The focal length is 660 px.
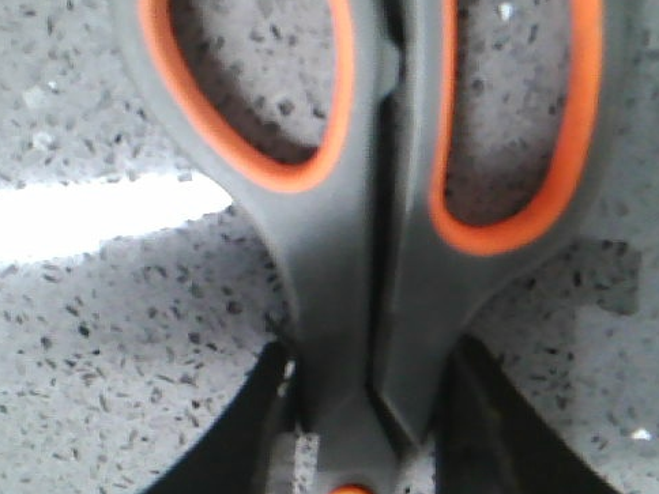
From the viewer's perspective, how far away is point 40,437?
0.139 m

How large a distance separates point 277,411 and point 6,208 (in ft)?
0.218

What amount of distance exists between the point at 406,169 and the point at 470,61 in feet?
0.077

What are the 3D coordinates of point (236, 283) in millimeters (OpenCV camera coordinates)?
(-17, 7, 127)

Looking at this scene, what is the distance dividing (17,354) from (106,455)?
0.087 feet

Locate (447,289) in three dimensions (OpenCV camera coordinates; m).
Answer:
(0.019, 0.007, 0.105)

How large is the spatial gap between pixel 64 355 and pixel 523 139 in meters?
0.095

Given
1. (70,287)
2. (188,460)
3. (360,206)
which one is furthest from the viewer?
(70,287)

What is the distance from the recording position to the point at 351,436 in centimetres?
11.5

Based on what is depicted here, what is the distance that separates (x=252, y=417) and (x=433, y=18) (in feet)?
0.203

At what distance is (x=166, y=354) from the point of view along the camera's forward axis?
13.2 centimetres

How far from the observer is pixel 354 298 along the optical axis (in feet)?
0.349

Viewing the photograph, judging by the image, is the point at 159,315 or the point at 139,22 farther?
the point at 159,315

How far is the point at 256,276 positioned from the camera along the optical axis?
12.6 cm

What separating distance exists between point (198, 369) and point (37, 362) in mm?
30

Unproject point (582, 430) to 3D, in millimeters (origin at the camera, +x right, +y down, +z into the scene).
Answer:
(49, 36, 130)

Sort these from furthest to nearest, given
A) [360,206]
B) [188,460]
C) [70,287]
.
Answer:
[70,287] → [360,206] → [188,460]

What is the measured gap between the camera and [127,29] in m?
0.100

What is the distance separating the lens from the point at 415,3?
0.314 feet

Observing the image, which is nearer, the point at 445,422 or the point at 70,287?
the point at 445,422

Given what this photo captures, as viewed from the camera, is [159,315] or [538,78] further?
[159,315]

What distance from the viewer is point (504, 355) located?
0.125m

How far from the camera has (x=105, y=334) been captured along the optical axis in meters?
0.131
